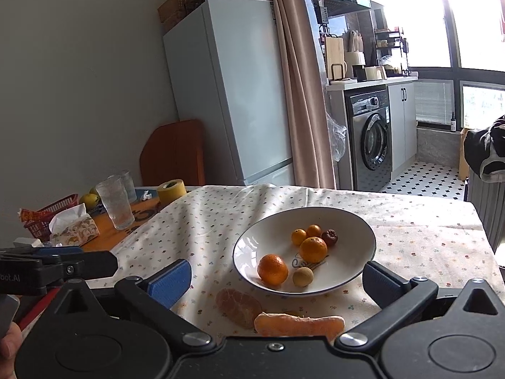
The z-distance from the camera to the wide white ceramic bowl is 44cm.
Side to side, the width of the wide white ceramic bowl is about 20cm.
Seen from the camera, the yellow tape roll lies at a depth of 68cm.
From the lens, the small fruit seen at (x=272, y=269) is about 34cm away.
